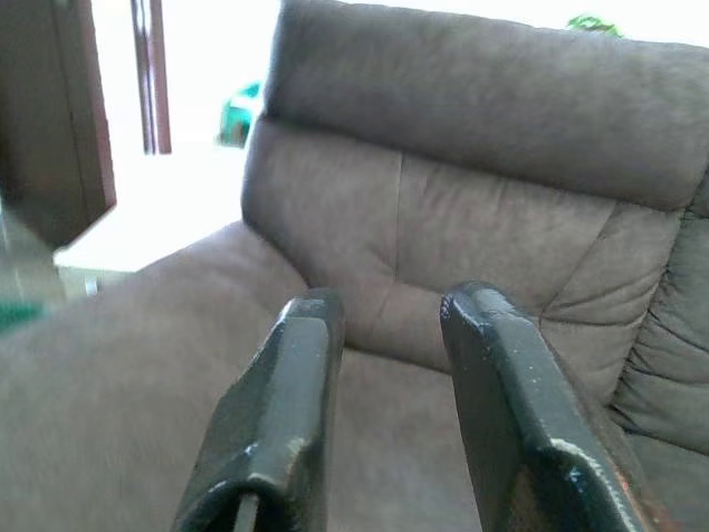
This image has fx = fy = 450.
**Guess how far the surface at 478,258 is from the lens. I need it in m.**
That's 0.661 m.

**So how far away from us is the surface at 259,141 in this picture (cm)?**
Around 73.8 cm.

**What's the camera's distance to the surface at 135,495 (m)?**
Roughly 0.378 m from the viewpoint.

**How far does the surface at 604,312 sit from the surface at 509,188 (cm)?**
They're about 22.8 cm apart.

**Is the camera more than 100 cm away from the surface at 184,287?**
no

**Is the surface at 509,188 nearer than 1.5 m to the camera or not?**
yes

